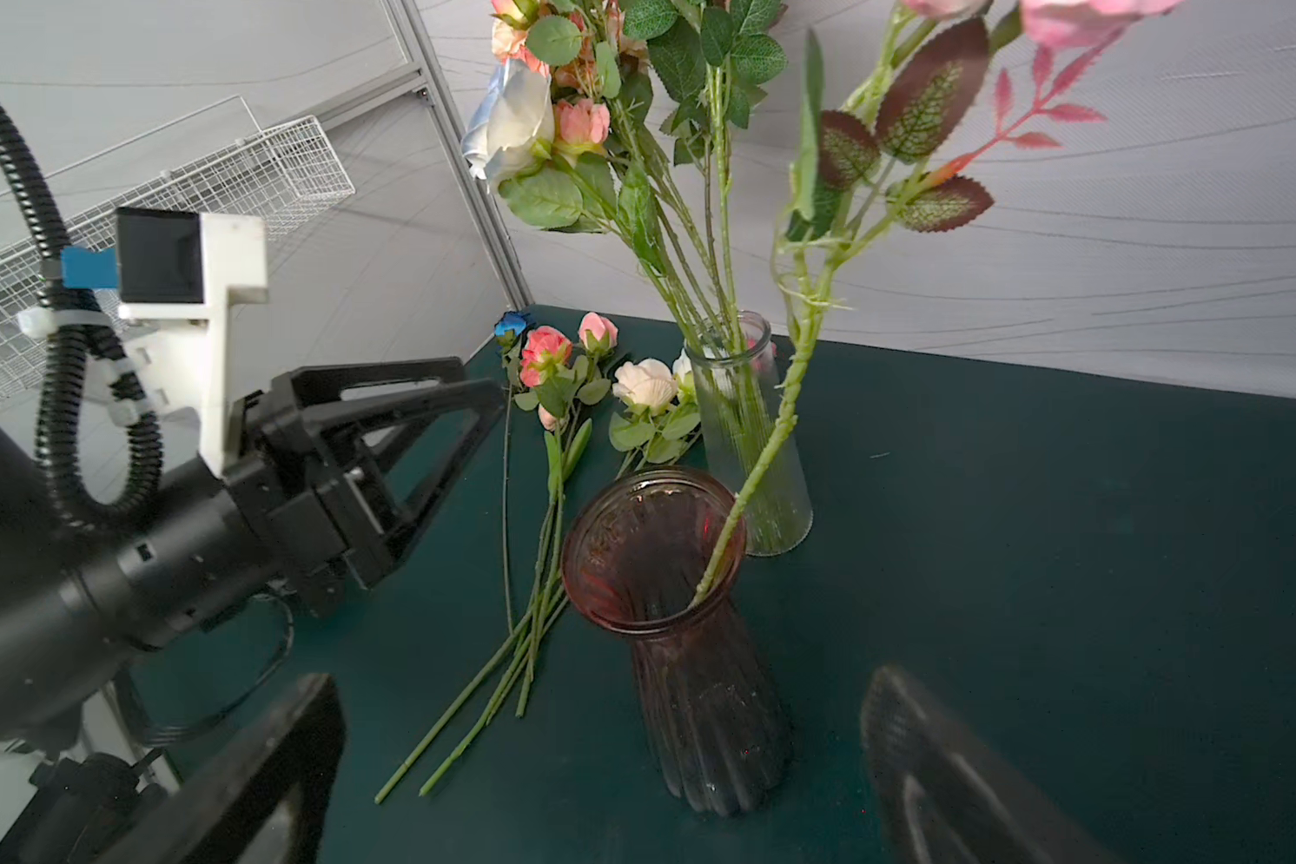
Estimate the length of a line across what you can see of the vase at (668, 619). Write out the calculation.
Actual size ≈ 21.7 cm
Opposite edges: (634, 474), (713, 811)
Size in the image = sqrt((713 - 634)^2 + (811 - 474)^2) = 346 px
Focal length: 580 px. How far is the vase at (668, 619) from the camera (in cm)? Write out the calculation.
Distance from the camera = focal length * actual size / size in the image = 580 * 21.7 / 346 = 36.4 cm
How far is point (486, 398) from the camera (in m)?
0.288
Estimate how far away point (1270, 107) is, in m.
0.417
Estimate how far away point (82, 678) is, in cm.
23.7
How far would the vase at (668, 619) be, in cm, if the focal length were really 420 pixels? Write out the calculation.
Distance from the camera = focal length * actual size / size in the image = 420 * 21.7 / 346 = 26.3 cm
